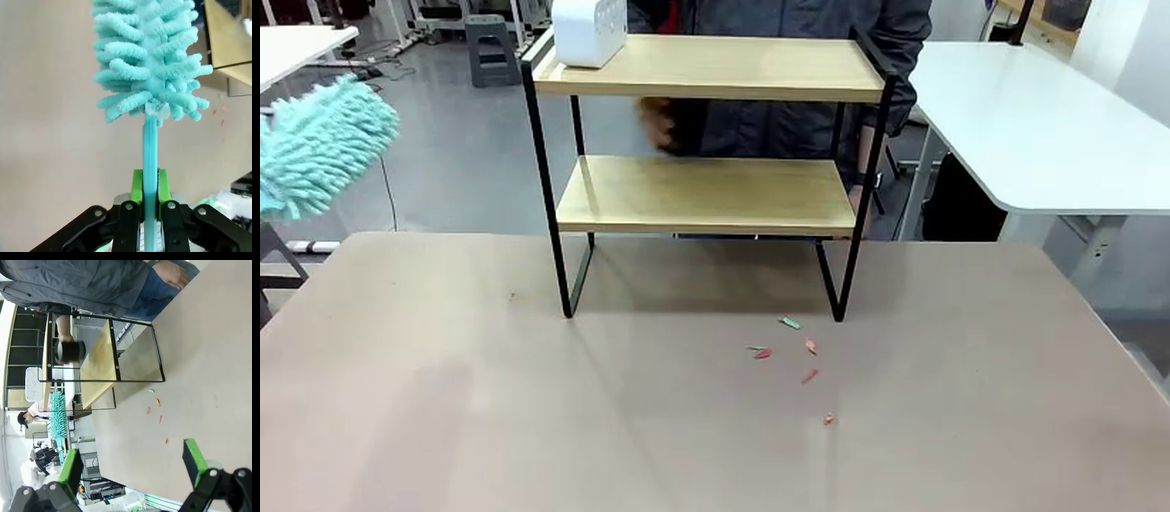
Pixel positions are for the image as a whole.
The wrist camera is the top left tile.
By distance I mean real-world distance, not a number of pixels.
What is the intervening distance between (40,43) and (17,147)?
197mm

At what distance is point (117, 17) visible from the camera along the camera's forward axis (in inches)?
3.68

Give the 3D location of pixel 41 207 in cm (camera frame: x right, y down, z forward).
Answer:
(-16.6, 15.7, 32.3)

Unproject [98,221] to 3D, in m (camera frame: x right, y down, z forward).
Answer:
(-0.015, 0.050, 0.091)

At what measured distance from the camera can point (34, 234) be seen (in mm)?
310

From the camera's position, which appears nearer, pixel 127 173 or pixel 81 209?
pixel 81 209

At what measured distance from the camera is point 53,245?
0.071 meters

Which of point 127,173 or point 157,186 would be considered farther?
point 127,173

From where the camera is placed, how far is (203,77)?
597mm

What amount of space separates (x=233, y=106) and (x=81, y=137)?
2.192ft

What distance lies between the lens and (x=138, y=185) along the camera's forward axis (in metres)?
0.121

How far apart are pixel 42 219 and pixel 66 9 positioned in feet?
1.417

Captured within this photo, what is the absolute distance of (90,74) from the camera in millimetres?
378

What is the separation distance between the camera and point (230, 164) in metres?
0.724

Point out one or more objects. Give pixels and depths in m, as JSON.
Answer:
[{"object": "duster", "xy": [146, 58], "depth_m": 0.102}]

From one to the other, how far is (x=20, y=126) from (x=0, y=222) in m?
0.191

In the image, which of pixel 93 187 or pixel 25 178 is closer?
pixel 25 178

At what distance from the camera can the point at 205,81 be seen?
0.603 m
